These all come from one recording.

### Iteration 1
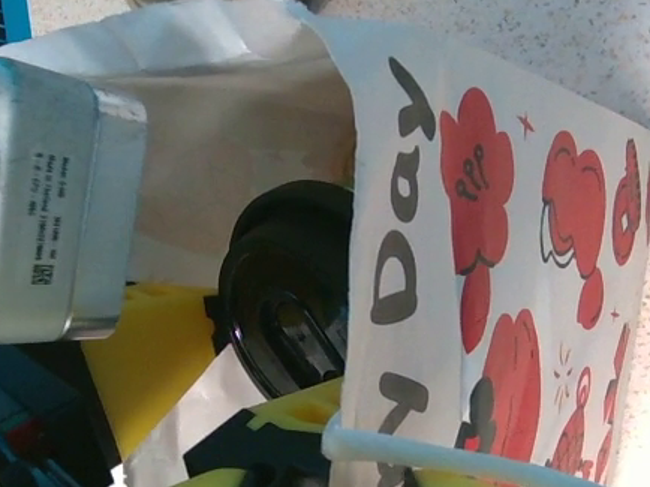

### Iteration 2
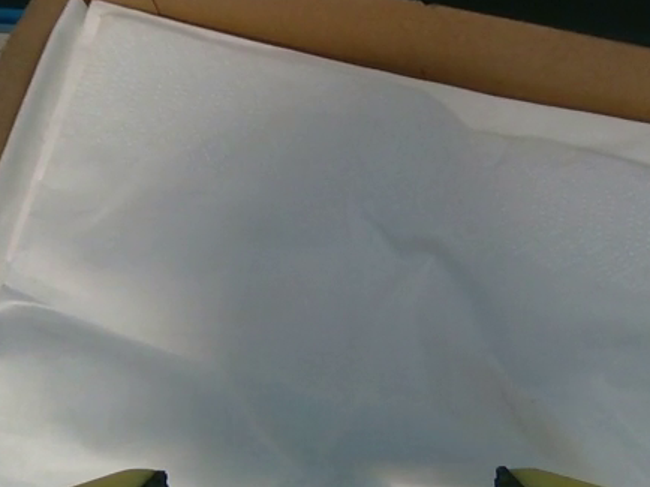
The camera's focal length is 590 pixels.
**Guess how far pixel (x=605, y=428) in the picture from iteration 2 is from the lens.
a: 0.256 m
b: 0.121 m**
b

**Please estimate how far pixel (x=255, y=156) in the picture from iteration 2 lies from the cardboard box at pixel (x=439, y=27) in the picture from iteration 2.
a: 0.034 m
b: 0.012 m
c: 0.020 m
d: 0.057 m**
d

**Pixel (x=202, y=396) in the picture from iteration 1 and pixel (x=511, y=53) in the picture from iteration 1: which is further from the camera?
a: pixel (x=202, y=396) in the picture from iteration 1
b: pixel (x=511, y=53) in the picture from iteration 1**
b

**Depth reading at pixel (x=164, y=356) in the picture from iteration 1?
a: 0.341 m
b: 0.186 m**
b

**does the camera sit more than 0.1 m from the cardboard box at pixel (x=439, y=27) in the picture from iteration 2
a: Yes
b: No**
a

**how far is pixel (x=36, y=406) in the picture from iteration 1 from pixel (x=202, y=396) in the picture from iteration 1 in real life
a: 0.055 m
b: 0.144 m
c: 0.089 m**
b

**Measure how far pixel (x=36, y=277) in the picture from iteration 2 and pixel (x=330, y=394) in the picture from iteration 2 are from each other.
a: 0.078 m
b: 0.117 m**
a

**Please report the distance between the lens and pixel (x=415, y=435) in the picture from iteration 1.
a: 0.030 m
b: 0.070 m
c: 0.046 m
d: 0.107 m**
d

